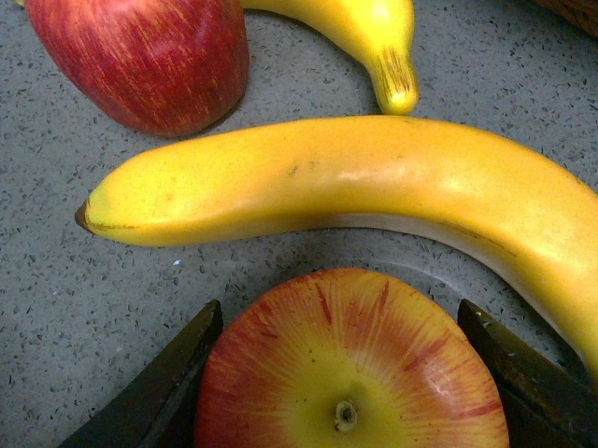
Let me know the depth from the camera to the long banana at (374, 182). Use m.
0.111 meters.
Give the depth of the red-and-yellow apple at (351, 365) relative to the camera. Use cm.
6.8 centimeters.
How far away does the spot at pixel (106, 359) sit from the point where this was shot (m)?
0.129 meters.
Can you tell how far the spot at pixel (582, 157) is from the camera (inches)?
5.9 inches.
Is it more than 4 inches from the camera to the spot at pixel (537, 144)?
Yes.
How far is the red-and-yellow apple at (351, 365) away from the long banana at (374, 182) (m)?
0.059 meters.
